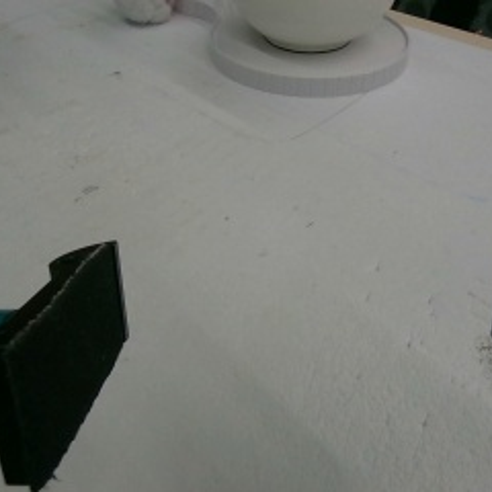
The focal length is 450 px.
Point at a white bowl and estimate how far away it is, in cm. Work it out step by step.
Position in the image: (312, 25)
Opposite edges: (251, 25), (376, 25)
Size in pixels = 376 - 251 = 125 px
Real size ~ 9.3 cm
Distance from the camera = focal length * real size / size in pixels = 450 * 9.3 / 125 = 33.5 cm
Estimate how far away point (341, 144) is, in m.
0.282
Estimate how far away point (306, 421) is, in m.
0.160
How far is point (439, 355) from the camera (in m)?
0.179
